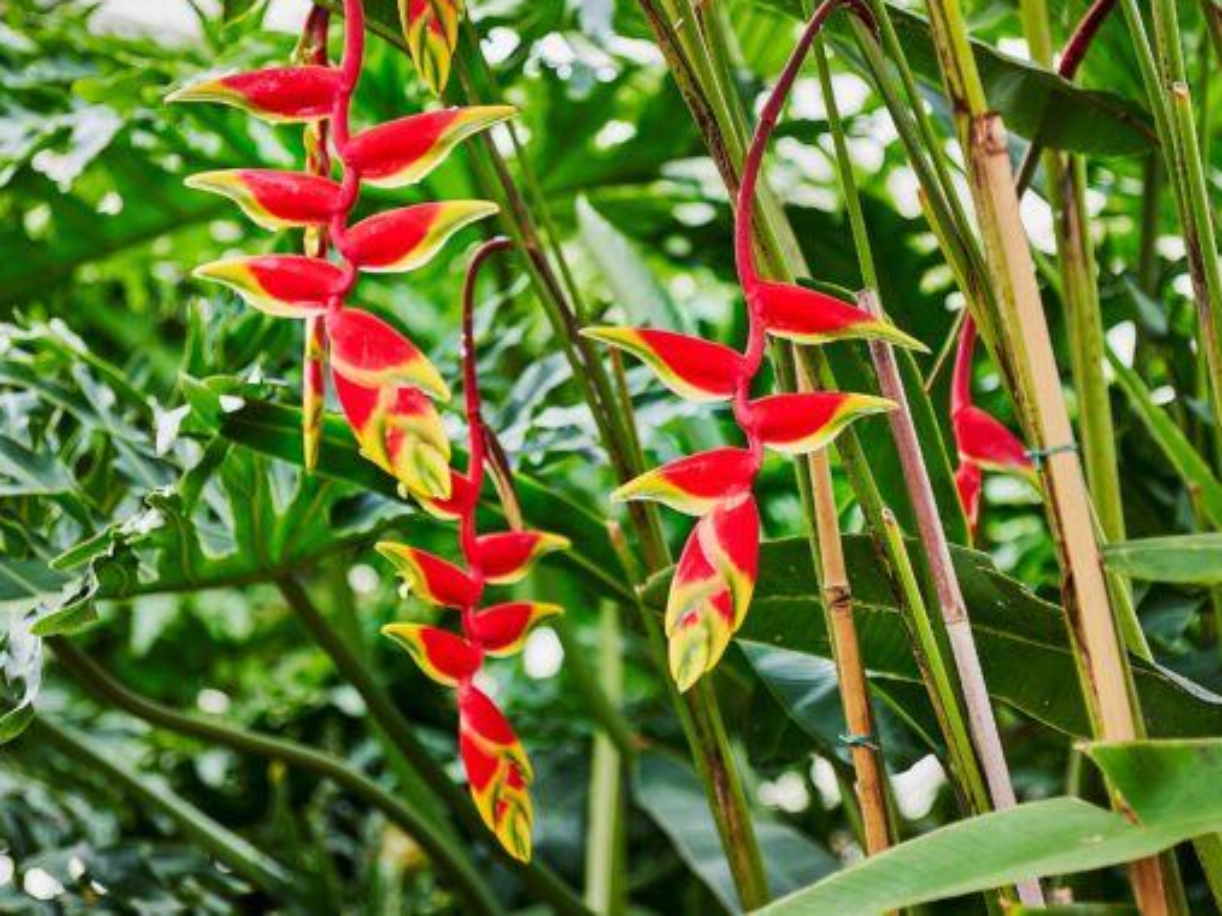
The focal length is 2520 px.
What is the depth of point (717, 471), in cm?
164.2
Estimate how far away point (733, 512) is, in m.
1.645
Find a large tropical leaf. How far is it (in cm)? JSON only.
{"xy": [996, 632], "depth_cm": 199.1}
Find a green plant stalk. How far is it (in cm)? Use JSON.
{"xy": [1081, 295], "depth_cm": 199.8}
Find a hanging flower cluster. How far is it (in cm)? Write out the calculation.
Location: (760, 420)
Edges: (683, 690), (827, 1)
Span in pixels = sqrt((827 - 683)^2 + (690 - 1)^2) = 704 px
Real span ≈ 45.9 cm
Depth = focal length * real span / span in pixels = 2520 * 45.9 / 704 = 164.3 cm
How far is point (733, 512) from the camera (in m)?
1.645
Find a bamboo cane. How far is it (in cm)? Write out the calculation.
Location: (847, 644)
Edges: (799, 350), (876, 852)
Span in pixels = sqrt((876 - 799)^2 + (852 - 350)^2) = 508 px
Real span ≈ 37.1 cm
Depth = focal length * real span / span in pixels = 2520 * 37.1 / 508 = 184.0 cm
